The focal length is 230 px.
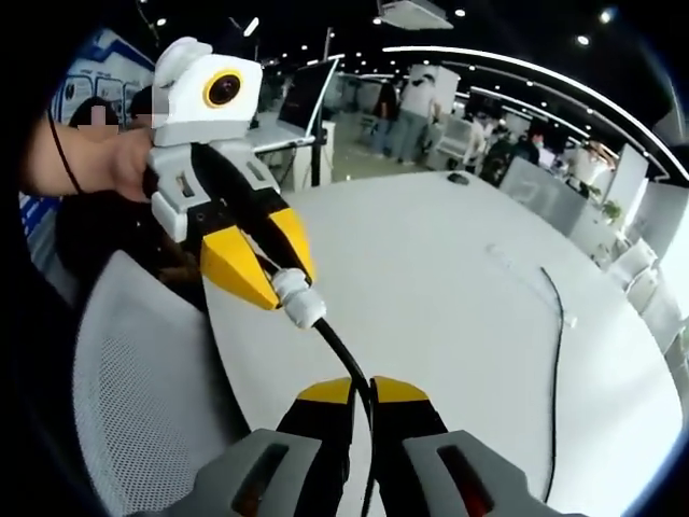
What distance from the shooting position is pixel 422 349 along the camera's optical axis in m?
0.293

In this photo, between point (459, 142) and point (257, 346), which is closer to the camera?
point (257, 346)

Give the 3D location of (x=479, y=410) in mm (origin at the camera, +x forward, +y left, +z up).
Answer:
(221, -163, -186)

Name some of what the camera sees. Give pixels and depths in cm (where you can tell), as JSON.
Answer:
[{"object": "mesh chair", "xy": [135, 399]}, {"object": "gland", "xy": [298, 299], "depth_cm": 10.7}, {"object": "cable", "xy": [341, 353]}]

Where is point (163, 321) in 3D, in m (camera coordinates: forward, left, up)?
(0.222, 0.259, -0.073)

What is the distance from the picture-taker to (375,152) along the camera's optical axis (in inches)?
143.41

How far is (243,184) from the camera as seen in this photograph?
12.9 cm

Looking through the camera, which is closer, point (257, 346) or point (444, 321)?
point (257, 346)

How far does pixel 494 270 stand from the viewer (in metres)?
0.439

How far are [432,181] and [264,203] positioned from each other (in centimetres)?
82.7

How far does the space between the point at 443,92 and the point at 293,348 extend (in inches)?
160.61

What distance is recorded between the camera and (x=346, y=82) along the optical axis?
3676 millimetres

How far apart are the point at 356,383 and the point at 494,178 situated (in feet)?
8.944

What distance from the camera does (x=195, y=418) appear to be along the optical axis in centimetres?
17.3

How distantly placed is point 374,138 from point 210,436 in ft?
14.196

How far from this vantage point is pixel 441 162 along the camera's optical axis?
9.102 feet

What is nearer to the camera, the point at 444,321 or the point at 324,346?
the point at 324,346

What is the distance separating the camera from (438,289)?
0.383 m
